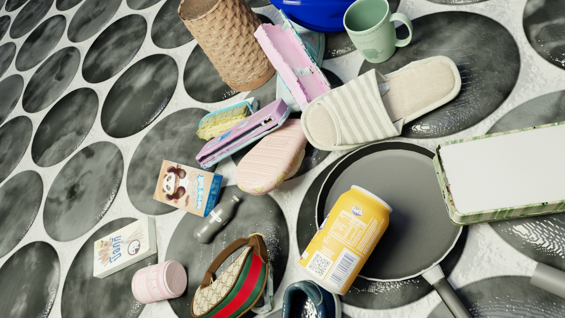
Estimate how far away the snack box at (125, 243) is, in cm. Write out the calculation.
Edge pixels: (93, 262), (155, 232)
Physical size across the line of sight: about 14.5 cm
Size in pixels = sqrt((155 - 93)^2 + (262 - 232)^2) = 69 px
Focal length: about 410 px
Depth = focal length * physical size / size in pixels = 410 * 14.5 / 69 = 86.2 cm
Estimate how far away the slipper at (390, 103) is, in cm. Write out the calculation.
Edge pixels: (301, 124), (461, 81)
Physical size across the line of sight: about 27.0 cm
Size in pixels = sqrt((461 - 301)^2 + (124 - 81)^2) = 166 px
Depth = focal length * physical size / size in pixels = 410 * 27.0 / 166 = 66.7 cm
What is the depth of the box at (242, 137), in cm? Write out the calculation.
Edge pixels: (198, 162), (288, 107)
Physical size across the line of sight: about 20.6 cm
Size in pixels = sqrt((288 - 198)^2 + (162 - 107)^2) = 105 px
Depth = focal length * physical size / size in pixels = 410 * 20.6 / 105 = 80.4 cm
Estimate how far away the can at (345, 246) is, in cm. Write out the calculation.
Edge pixels: (376, 195), (320, 285)
Physical size across the line of sight: about 15.0 cm
Size in pixels = sqrt((376 - 320)^2 + (285 - 195)^2) = 106 px
Depth = focal length * physical size / size in pixels = 410 * 15.0 / 106 = 58.0 cm
